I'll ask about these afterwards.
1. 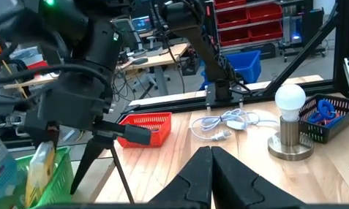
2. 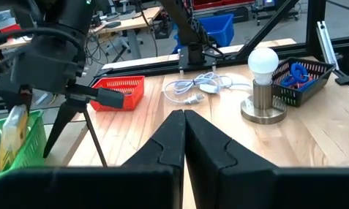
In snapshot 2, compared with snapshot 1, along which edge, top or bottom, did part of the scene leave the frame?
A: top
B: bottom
A
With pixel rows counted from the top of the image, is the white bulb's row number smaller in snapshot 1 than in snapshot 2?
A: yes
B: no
B
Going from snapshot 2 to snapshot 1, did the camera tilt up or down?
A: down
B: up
B
